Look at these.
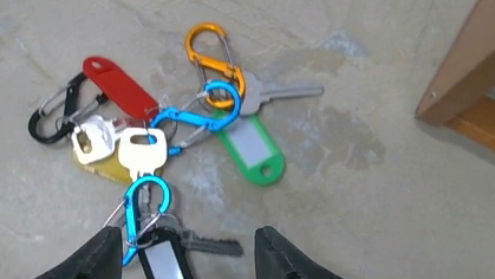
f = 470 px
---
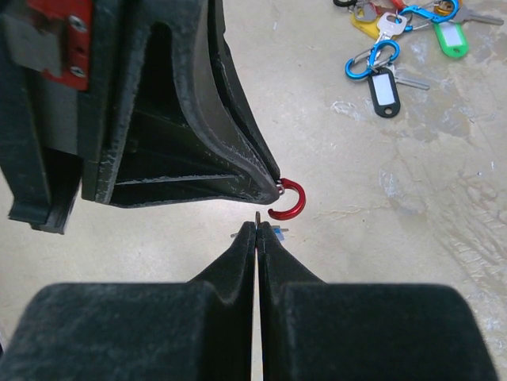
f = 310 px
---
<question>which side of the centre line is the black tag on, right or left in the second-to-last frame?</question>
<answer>left</answer>
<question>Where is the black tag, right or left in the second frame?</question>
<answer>right</answer>
